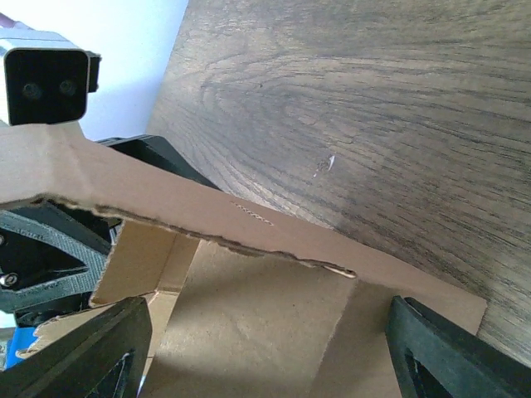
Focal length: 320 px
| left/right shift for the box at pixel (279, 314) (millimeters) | right: 3 |
